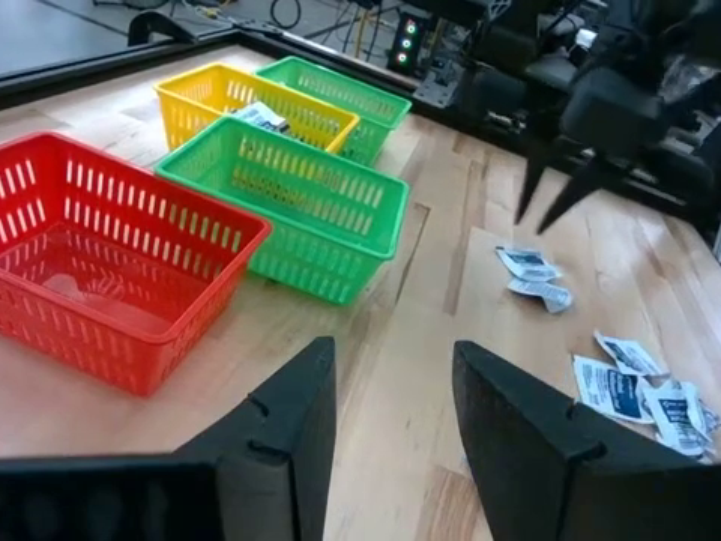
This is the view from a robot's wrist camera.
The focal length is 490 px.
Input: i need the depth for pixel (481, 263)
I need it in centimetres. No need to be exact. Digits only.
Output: 45
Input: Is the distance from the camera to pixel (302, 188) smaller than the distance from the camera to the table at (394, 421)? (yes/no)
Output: No.
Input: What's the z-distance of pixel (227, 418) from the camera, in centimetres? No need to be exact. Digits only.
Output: 7
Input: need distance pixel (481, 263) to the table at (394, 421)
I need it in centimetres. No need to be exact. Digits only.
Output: 21
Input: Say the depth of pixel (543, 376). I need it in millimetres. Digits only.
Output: 349
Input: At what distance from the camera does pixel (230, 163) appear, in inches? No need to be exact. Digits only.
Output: 16
